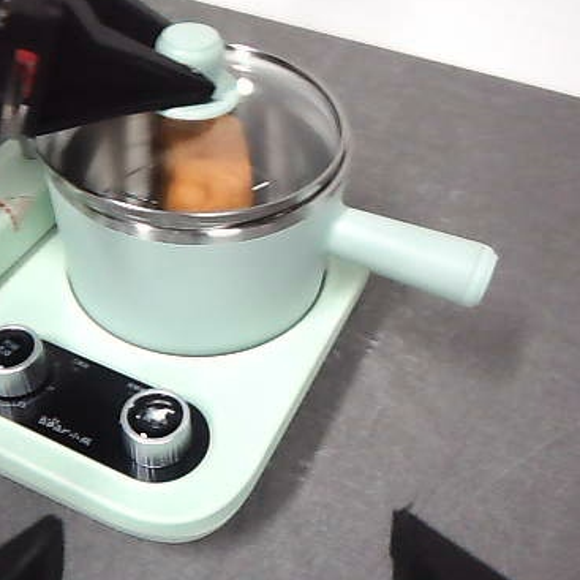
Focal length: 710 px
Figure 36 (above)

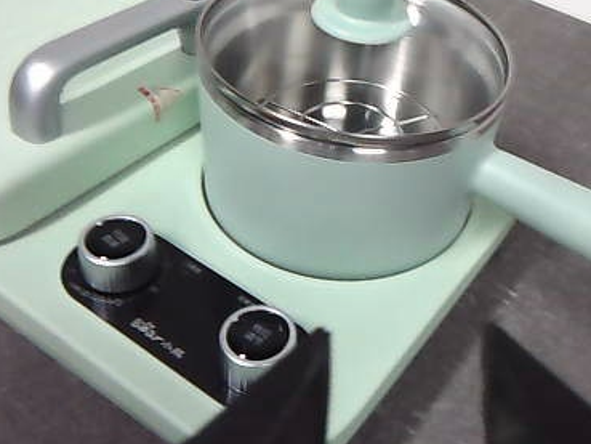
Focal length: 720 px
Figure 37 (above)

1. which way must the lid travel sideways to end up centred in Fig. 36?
right
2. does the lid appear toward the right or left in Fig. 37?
right
